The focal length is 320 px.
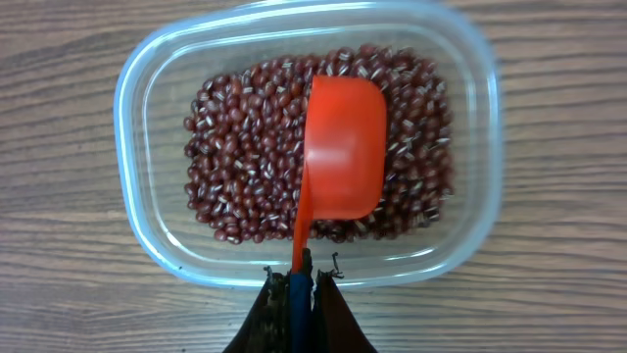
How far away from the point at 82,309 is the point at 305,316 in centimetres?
23.9

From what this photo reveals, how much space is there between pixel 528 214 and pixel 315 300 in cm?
18.0

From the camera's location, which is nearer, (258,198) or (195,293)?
(258,198)

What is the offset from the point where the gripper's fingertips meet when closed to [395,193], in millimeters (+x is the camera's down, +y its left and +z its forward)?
(-26, -41, 59)

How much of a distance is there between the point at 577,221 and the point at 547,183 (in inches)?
1.20

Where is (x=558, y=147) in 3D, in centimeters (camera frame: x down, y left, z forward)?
(-1.7, -15.0, 19.1)

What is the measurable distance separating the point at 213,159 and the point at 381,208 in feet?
0.298

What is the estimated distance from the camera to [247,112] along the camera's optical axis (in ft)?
0.530

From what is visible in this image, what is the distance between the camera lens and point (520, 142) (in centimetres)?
19.2

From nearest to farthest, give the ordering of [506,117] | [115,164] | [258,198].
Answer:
[258,198] → [506,117] → [115,164]

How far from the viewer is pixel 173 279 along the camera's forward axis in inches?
8.71

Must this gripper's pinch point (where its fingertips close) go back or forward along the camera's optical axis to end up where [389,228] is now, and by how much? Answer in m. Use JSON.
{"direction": "forward", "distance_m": 0.062}

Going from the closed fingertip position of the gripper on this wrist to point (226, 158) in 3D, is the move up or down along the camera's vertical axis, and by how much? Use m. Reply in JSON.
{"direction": "up", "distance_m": 0.044}

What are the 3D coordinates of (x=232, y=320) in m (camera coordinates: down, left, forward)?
(0.102, 0.055, 0.222)

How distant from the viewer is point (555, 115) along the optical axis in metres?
0.189

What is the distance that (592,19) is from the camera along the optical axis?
0.181 m

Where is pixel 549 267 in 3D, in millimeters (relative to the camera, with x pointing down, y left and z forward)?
(58, -151, 200)

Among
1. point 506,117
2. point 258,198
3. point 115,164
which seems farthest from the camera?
point 115,164

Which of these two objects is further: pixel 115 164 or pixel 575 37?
pixel 115 164

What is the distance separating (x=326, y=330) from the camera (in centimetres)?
6.1

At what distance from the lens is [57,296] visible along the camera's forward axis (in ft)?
0.756

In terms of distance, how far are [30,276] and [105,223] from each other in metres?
0.074

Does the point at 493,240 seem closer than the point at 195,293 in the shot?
Yes

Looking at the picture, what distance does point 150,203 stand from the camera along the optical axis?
21.6 cm

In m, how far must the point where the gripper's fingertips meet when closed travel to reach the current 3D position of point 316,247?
0.115

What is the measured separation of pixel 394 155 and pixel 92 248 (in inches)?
8.52

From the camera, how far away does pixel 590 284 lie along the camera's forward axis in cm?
19.9
